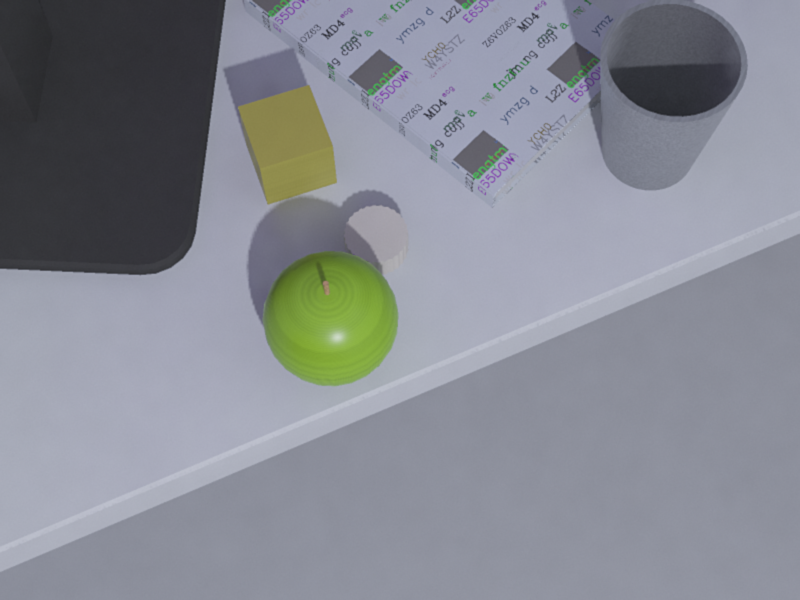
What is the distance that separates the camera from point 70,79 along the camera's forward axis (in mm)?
762

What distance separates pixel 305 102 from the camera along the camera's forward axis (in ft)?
2.37

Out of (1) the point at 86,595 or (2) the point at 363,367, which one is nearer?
(2) the point at 363,367

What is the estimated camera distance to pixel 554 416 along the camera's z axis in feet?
4.57

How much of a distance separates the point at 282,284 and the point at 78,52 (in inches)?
8.01

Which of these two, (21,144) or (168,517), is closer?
(21,144)

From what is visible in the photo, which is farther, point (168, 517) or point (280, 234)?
point (168, 517)

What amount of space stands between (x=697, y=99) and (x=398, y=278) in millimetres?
179

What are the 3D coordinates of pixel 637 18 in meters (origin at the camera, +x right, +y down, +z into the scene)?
(0.116, -0.137, 0.690)

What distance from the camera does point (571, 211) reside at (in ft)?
2.42

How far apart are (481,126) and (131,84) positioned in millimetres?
189

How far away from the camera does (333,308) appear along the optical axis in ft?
2.14

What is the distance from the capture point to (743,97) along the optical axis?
2.506 ft

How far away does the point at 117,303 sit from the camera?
71.9 centimetres

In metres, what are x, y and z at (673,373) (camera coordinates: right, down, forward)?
(0.272, 0.073, 1.409)

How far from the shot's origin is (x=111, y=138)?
0.75m

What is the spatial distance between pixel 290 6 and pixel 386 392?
22.5 centimetres
